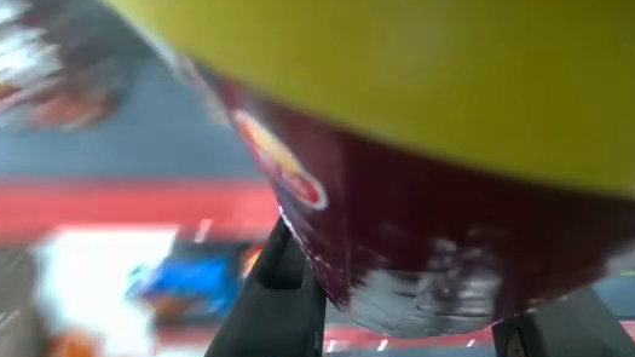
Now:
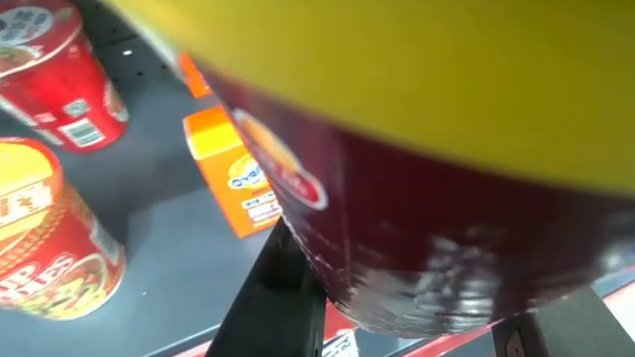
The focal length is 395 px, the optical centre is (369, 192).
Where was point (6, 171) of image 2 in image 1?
out of view
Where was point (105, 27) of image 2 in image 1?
out of view
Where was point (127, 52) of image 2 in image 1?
out of view
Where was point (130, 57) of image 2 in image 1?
out of view
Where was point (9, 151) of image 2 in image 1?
out of view
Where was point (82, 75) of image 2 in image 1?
out of view
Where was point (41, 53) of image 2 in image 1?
out of view
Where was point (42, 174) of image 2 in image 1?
out of view
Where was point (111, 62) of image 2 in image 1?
out of view
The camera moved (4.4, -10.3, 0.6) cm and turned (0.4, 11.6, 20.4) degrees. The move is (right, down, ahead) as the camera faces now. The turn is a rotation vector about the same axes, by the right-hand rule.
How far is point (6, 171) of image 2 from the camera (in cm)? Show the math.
In image 1: out of view, so can't triangulate
Depth by eye ~ 20.8 cm
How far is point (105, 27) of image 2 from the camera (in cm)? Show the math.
In image 1: out of view, so can't triangulate
Depth by eye ~ 35.8 cm
